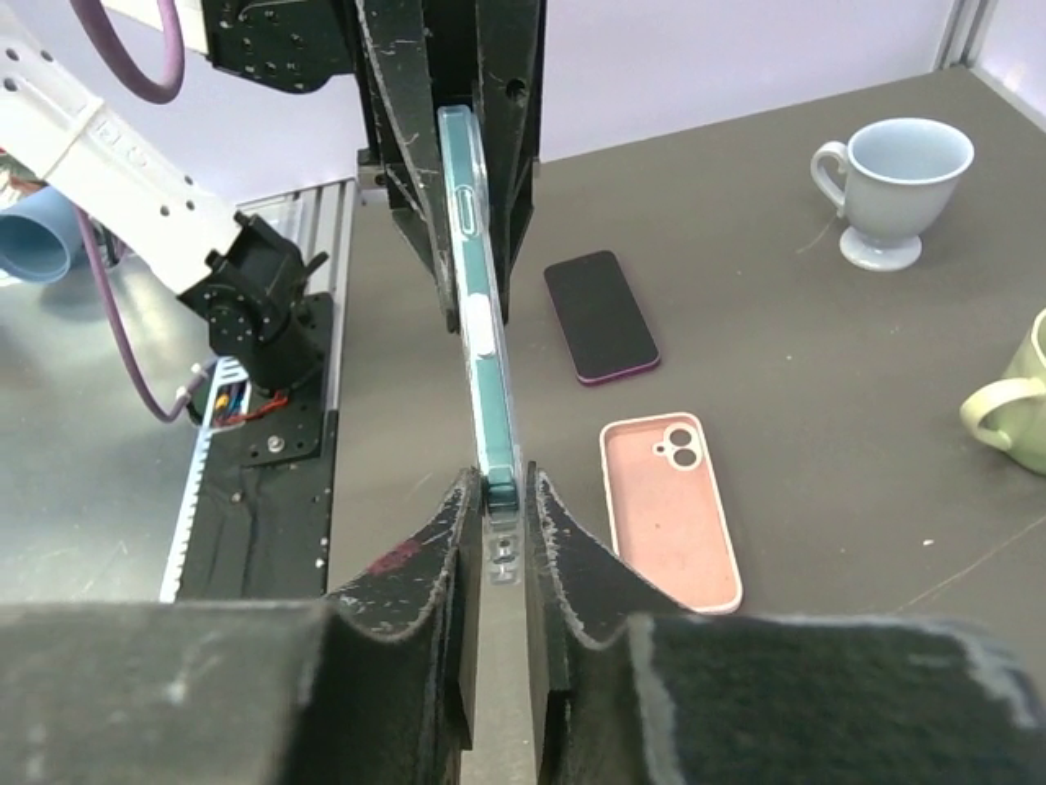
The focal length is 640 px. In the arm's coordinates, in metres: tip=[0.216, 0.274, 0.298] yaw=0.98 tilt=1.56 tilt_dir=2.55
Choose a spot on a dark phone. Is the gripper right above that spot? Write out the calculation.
Dark phone: pixel (600, 316)
Going straight down, the gripper lands at: (587, 742)
Offset right in the picture ~ 0.034 m
Offset up in the picture ~ 0.330 m
Picture right, in the arm's axes = (cos(yaw), sin(yaw)) = (cos(0.98), sin(0.98)) = (0.557, 0.830)
Picture up, in the arm's axes = (-sin(yaw), cos(yaw)) = (-0.830, 0.557)
Move = offset right * picture right + offset up * picture up = 0.034 * (0.557, 0.830) + 0.330 * (-0.830, 0.557) = (-0.255, 0.212) m
New position = tip + move = (0.216, 0.274) + (-0.255, 0.212) = (-0.039, 0.486) m
Length of the move = sqrt((-0.255)**2 + 0.212**2) = 0.332 m
Lined up (within 0.02 m)? 0.332 >= 0.02, so no
